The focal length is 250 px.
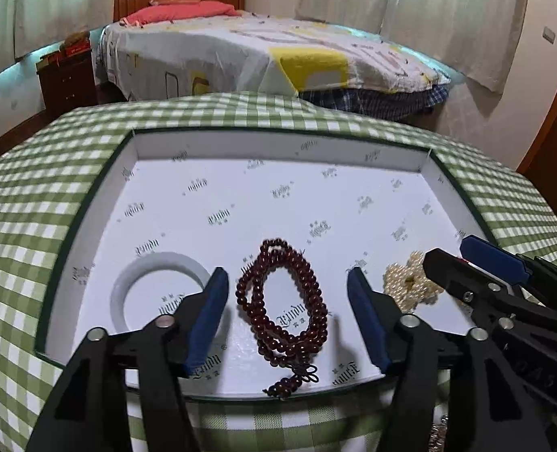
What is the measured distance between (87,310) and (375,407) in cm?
18.4

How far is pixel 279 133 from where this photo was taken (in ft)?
0.726

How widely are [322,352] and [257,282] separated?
0.056 metres

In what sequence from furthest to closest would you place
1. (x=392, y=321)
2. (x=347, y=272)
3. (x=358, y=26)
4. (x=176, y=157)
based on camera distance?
(x=358, y=26) > (x=176, y=157) > (x=347, y=272) > (x=392, y=321)

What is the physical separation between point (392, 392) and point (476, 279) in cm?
8.1

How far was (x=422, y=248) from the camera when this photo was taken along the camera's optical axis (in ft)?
0.615

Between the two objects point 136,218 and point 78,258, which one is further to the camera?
point 136,218

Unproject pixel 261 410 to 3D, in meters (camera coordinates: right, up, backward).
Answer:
(-0.010, -0.097, -0.104)

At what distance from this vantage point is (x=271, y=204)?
0.653 feet

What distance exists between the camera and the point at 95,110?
0.338 metres

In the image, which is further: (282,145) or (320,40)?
(320,40)

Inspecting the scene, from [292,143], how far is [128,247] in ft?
0.561

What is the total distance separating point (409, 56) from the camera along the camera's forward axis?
1043 millimetres

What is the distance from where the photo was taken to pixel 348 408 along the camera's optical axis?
0.107 meters

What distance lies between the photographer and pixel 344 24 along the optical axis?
4.217 ft

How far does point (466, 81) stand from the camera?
1.009 metres

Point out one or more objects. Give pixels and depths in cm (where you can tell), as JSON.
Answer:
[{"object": "pale bangle", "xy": [160, 294]}, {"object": "tray", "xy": [446, 209], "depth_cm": 22.1}, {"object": "dark red bead strand", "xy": [285, 306]}]

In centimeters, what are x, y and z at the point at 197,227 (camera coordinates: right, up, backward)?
(-5.9, -0.1, -17.6)
